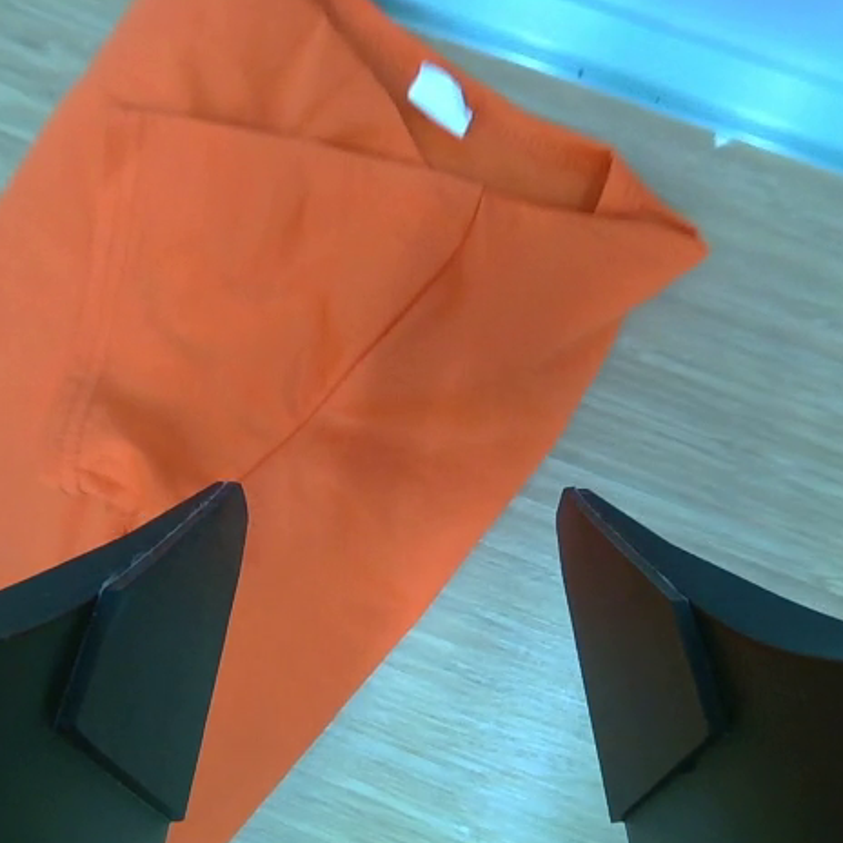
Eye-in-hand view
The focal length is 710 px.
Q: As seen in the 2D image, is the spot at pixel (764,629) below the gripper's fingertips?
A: yes
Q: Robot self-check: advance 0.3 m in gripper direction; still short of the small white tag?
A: no
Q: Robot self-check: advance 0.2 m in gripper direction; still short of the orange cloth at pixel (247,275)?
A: no
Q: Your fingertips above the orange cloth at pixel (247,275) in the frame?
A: no
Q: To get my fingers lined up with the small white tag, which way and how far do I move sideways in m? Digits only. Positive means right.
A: 0.011
